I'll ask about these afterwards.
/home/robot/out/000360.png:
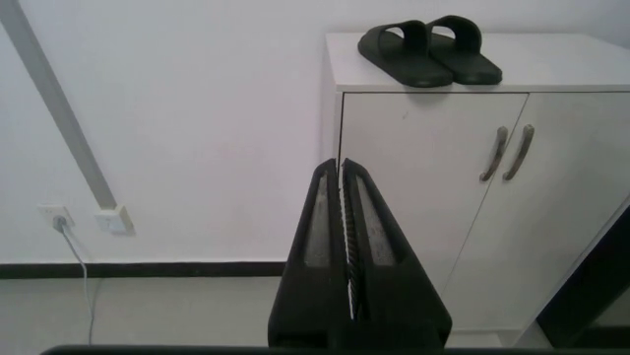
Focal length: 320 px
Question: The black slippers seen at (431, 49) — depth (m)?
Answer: Estimated at 0.529 m.

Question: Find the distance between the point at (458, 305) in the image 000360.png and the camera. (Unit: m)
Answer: 0.813 m or so.

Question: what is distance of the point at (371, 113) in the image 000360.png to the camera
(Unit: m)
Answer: It's 0.469 m away.

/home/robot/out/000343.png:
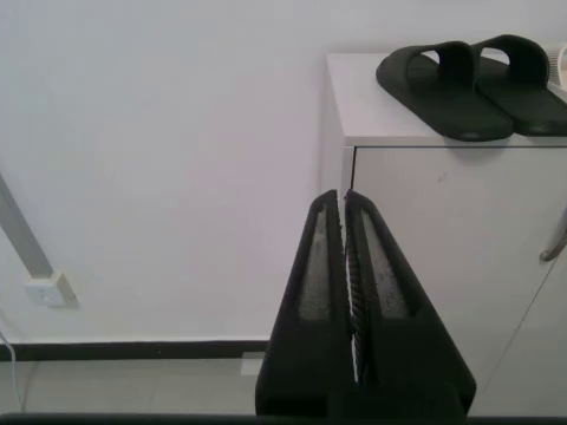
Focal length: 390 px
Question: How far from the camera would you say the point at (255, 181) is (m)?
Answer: Around 0.757 m.

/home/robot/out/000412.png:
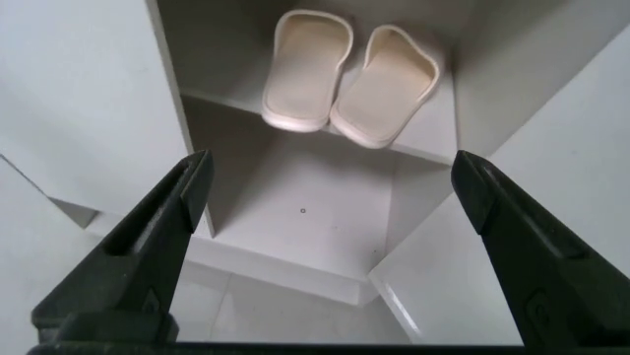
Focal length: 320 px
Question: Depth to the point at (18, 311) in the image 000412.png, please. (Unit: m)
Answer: Roughly 0.592 m from the viewpoint.

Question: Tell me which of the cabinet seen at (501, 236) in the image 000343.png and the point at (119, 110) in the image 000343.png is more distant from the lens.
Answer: The point at (119, 110) in the image 000343.png is the more distant one.

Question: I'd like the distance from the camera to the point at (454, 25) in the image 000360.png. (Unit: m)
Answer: Roughly 0.528 m.

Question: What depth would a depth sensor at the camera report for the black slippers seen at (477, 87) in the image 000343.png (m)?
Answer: The camera is 0.434 m from the black slippers seen at (477, 87) in the image 000343.png.

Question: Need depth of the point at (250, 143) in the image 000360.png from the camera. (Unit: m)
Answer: Roughly 0.845 m from the viewpoint.

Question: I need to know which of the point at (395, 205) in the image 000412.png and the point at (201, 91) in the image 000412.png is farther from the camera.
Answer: I think the point at (395, 205) in the image 000412.png.

